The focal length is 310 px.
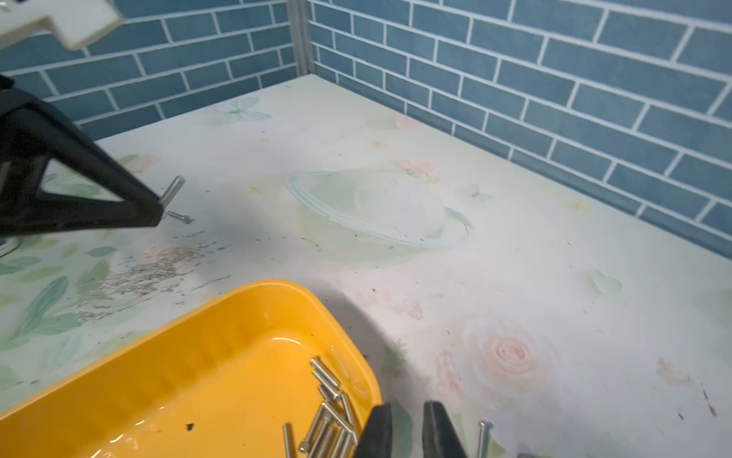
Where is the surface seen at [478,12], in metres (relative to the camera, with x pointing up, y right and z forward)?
(0.320, 0.181, 0.489)

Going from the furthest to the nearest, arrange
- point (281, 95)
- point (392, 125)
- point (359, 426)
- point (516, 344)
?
1. point (281, 95)
2. point (392, 125)
3. point (516, 344)
4. point (359, 426)

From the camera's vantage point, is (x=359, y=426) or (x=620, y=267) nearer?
(x=359, y=426)

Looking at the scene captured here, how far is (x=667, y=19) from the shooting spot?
1.089 ft

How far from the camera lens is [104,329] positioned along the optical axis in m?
0.33

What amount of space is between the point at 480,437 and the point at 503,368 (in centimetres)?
6.4

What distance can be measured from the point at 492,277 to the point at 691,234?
31.9 centimetres

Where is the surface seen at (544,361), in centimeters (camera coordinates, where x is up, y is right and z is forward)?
(-11.9, 17.2, 28.1)

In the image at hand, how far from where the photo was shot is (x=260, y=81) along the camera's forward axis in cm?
75.3

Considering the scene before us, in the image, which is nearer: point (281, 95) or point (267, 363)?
point (267, 363)

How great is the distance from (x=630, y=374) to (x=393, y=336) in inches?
8.99

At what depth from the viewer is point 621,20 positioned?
0.36 m

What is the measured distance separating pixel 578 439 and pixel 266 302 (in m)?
0.28

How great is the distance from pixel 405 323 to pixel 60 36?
300 mm

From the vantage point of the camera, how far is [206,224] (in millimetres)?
425

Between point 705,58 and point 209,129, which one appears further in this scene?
point 209,129

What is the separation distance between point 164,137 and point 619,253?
28.25 inches

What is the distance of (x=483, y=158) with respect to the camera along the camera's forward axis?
21.08 inches

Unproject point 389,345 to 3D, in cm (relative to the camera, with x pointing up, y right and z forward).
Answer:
(-10.5, 2.4, 29.8)

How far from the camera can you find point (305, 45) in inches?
30.76

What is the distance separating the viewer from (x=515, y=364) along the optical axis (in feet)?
0.92

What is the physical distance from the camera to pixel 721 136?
0.34 m

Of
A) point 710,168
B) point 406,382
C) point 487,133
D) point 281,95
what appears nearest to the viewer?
point 406,382
